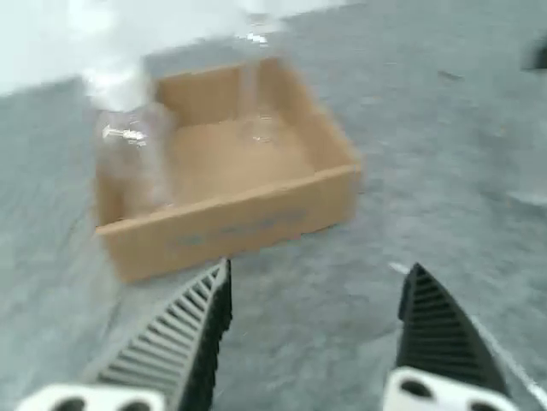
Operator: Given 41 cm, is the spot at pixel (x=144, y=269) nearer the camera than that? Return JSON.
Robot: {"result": true}
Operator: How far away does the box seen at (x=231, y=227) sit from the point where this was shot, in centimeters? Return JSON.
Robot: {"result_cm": 26.7}
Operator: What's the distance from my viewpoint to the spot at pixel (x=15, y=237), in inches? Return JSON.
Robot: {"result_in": 12.4}
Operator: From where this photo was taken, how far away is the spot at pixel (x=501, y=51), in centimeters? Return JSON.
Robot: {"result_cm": 44.4}
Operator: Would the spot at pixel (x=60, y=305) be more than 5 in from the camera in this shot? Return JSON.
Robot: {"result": true}
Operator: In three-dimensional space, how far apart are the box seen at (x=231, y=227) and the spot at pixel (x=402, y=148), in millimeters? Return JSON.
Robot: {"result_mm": 187}
